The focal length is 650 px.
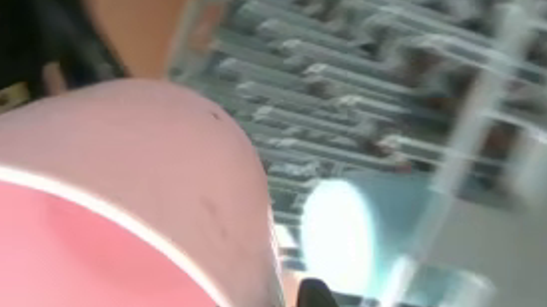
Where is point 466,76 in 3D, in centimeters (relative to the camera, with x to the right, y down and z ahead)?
(11.9, -4.8, 39.7)

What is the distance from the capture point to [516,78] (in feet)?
0.83

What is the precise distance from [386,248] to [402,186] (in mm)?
44

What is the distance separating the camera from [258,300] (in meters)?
0.08

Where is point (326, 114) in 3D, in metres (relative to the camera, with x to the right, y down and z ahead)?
(0.043, -0.032, 0.523)

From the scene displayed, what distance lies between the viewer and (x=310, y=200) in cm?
34.7

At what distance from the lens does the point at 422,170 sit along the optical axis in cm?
42.5

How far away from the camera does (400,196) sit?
12.86 inches

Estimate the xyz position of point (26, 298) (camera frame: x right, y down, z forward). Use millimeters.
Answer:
(-47, 28, 129)

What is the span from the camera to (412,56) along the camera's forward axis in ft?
1.48

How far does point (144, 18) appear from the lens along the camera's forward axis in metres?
0.88

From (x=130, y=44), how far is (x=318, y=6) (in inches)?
15.93

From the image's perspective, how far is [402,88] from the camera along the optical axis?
17.83 inches

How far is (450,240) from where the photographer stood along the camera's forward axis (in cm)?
27.7
